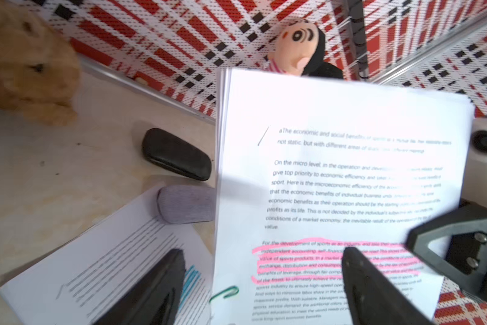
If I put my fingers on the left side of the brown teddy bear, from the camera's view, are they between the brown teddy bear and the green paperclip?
No.
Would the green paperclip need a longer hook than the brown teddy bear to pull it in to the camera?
No.
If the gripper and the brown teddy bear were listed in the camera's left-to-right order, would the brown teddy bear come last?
No.
